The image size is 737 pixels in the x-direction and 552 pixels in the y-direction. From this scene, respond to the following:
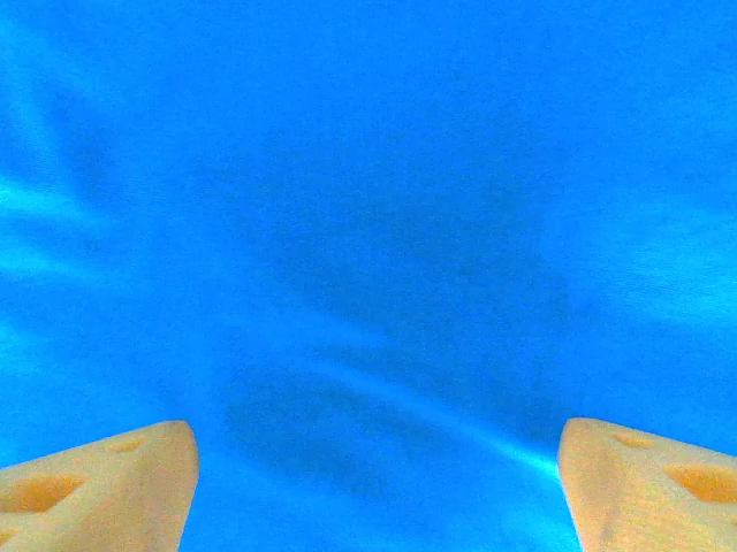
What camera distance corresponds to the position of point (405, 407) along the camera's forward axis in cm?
12.0

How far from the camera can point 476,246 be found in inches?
4.18

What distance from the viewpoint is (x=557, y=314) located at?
11.0 cm

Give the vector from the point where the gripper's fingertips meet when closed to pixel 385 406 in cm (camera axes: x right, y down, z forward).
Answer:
(0.3, 0.0, 2.6)

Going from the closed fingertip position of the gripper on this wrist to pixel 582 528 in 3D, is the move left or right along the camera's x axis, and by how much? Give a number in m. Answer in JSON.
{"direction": "right", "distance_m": 0.039}

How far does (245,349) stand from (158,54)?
0.236 ft

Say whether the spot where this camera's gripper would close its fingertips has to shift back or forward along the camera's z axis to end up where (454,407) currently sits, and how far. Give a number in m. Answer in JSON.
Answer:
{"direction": "forward", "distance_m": 0.025}

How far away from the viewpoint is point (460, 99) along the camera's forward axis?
97mm

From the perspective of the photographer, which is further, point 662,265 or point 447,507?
point 447,507

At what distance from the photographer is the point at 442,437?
4.78 inches

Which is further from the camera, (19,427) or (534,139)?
(19,427)

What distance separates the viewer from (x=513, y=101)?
97mm

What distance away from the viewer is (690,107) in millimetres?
95

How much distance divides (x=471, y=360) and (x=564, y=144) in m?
0.056

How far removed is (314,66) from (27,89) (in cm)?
6.8

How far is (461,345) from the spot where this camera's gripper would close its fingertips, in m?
0.034

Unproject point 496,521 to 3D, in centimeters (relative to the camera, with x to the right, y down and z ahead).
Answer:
(3.6, 7.0, 12.7)

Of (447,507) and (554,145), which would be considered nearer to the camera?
(554,145)

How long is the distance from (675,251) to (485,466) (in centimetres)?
7.2

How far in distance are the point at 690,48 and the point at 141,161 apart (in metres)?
0.122

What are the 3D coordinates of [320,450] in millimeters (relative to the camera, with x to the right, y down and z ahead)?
(-13, 48, 124)

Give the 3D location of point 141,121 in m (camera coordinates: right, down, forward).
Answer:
(-0.052, -0.035, 0.102)

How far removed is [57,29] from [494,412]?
0.137 metres

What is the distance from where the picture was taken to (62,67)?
0.101 metres

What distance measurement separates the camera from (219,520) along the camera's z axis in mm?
132
